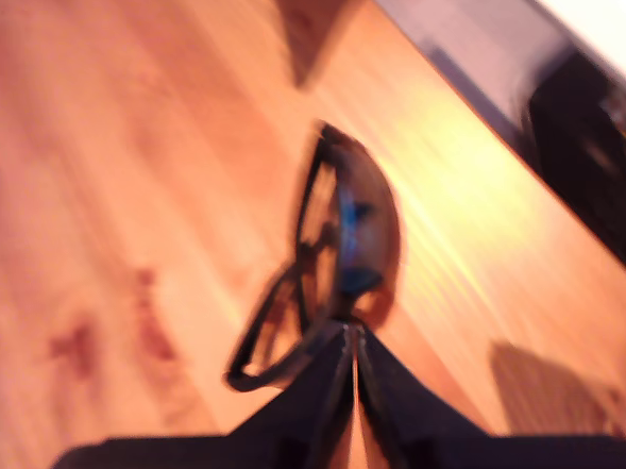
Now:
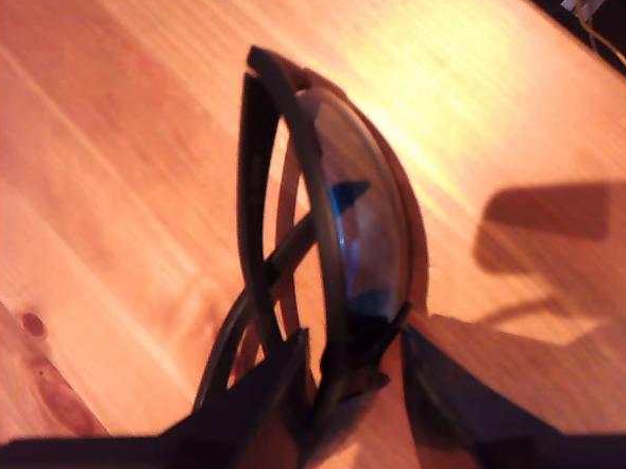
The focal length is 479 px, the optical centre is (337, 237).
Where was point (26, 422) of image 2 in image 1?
[122, 348]
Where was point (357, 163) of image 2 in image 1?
[371, 194]
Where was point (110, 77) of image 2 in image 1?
[238, 128]
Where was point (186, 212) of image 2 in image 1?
[266, 216]
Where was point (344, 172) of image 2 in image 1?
[362, 197]
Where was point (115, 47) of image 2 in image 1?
[245, 112]
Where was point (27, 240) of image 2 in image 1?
[158, 221]
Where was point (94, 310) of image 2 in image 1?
[191, 272]
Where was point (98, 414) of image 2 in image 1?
[175, 345]
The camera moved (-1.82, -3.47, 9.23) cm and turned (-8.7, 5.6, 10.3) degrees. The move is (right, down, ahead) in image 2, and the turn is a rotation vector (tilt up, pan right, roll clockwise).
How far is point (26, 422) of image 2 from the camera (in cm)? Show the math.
Same point in image 1: (122, 348)
Lens distortion: small
Without the rotation = (122, 348) rotated by (8.7, -5.6, -10.3) degrees = (88, 318)
Parallax in y = 318 - 422 = -104 px
Pixels from centre = 318 - 237 = 81 px
Depth = (focal length * move down - pixels from centre * move ahead) / parallax = (479 * (-3.47) - 81 * 9.23) / (-104) = (-1662.13 - 747.63) / (-104) = -2409.76 / (-104) = 23.2 cm
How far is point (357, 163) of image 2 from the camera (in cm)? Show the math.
Same point in image 1: (371, 194)
Lens distortion: small
Without the rotation = (371, 194) rotated by (8.7, -5.6, -10.3) degrees = (309, 118)
Parallax in x = 309 - 357 = -48 px
Pixels from centre = 309 - 337 = -28 px
Depth = (focal length * move right - pixels from centre * move ahead) / parallax = (479 * (-1.82) - (-28) * 9.23) / (-48) = (-871.78 - (-258.44)) / (-48) = -613.34 / (-48) = 12.8 cm
